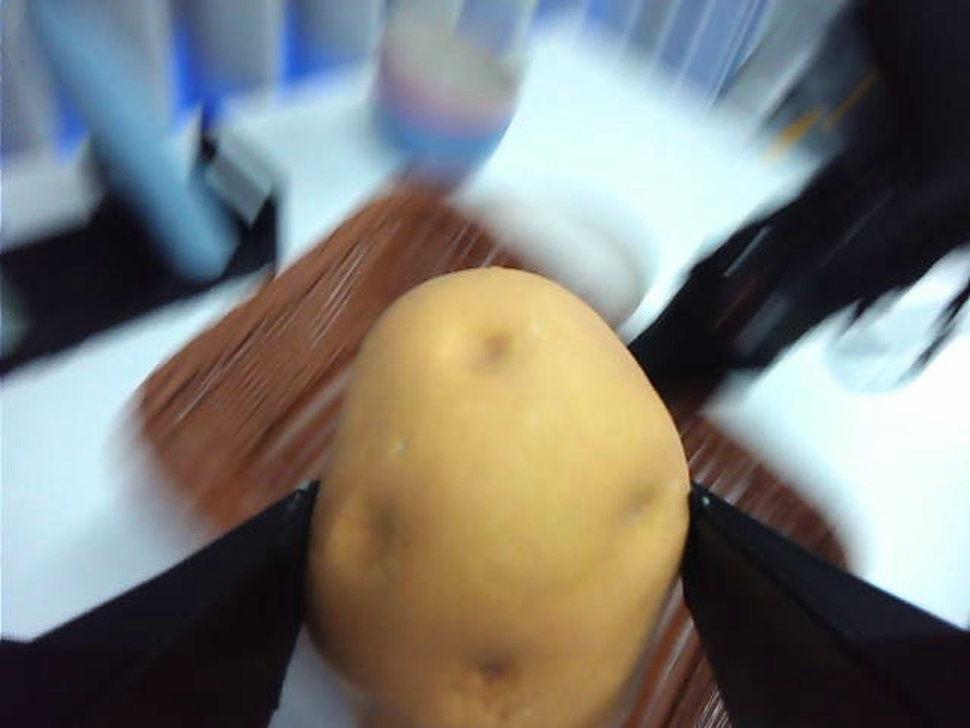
Prompt: Say how far the tool tip is from the tan potato. Report lengths in centimetres. Answer in JSON.
Response: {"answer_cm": 4.2}

